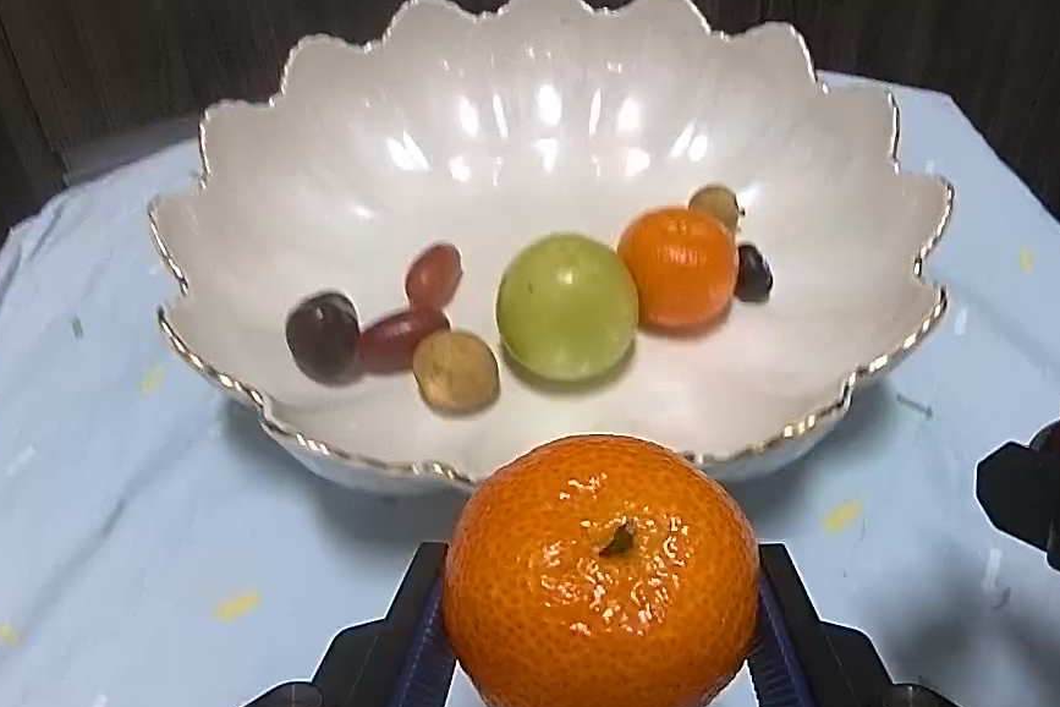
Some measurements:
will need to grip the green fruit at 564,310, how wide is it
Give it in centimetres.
Around 5 cm across.

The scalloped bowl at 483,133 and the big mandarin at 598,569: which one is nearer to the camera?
The big mandarin is closer to the camera.

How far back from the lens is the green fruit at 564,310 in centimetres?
About 24 cm.

